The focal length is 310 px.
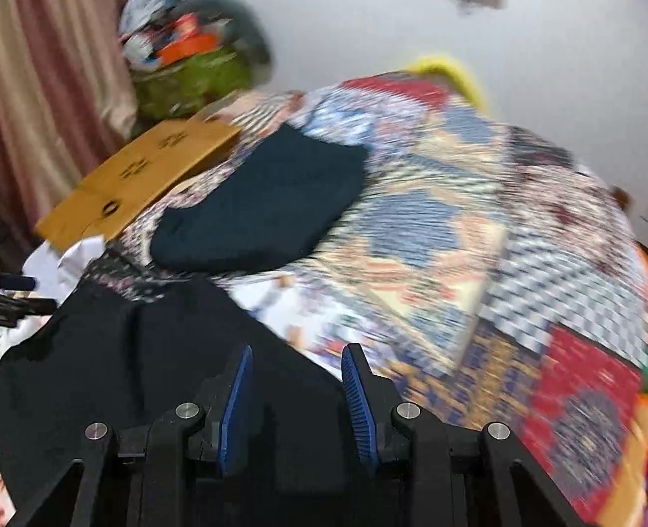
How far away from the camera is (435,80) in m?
1.11

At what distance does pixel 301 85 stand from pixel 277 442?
5.303ft

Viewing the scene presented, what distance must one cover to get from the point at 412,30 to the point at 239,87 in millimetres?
906

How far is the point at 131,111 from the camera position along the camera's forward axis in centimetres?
127.2

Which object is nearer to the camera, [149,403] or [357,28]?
[149,403]

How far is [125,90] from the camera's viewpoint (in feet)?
3.98

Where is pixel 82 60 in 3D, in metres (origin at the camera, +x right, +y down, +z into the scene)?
(-1.177, -1.065, 0.928)

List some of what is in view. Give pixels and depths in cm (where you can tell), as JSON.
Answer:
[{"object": "pants", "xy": [125, 362], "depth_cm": 17.3}, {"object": "folded dark teal garment", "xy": [264, 212], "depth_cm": 37.8}, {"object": "striped pink curtain", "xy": [5, 73]}, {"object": "bedspread", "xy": [478, 247], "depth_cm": 28.8}]

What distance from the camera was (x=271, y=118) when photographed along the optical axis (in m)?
0.82

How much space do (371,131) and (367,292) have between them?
38.4cm

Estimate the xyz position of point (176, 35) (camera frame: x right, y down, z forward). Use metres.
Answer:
(-0.663, -1.105, 1.039)

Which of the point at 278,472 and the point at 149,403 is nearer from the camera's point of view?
the point at 278,472

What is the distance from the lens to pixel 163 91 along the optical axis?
121.0 centimetres

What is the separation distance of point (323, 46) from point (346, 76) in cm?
18.8

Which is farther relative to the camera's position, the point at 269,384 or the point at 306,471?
the point at 269,384

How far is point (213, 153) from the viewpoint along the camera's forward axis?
0.63 m

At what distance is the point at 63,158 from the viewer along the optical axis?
102.3 centimetres

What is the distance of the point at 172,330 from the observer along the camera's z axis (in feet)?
0.65
